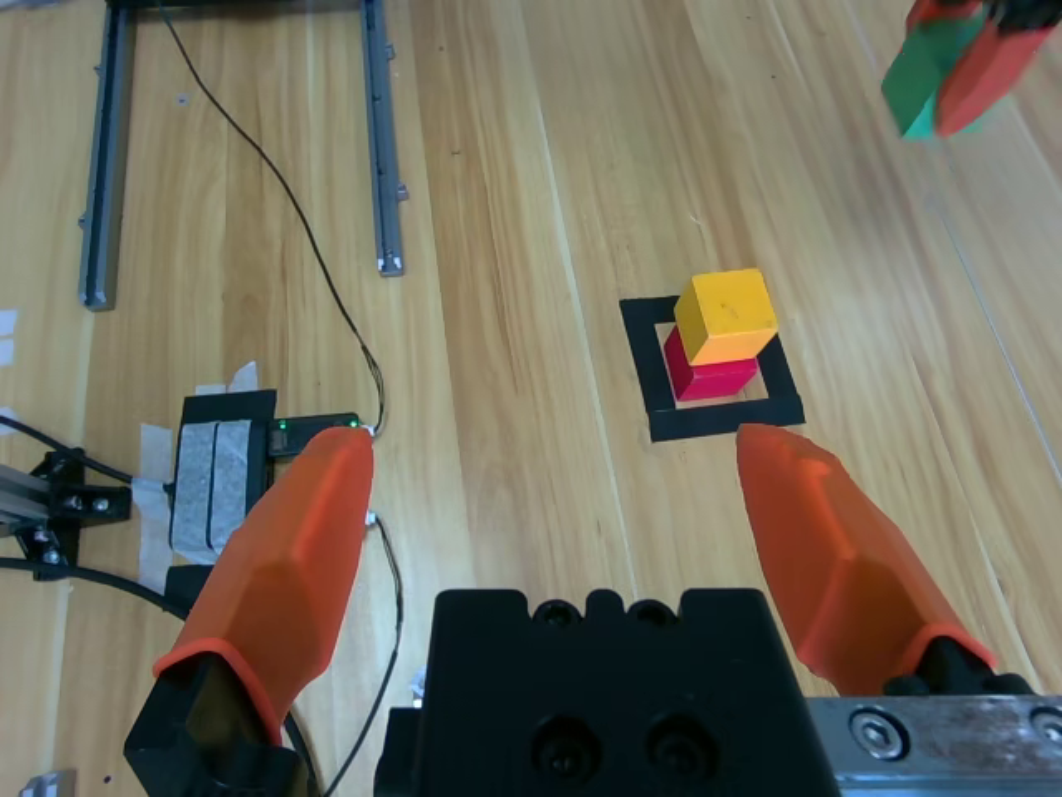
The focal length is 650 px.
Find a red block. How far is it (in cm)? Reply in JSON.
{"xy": [694, 382], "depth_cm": 39.0}
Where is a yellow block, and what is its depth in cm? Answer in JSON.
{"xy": [724, 314], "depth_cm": 35.0}
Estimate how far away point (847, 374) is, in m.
0.429
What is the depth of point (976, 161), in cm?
50.0
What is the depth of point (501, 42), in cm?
51.9
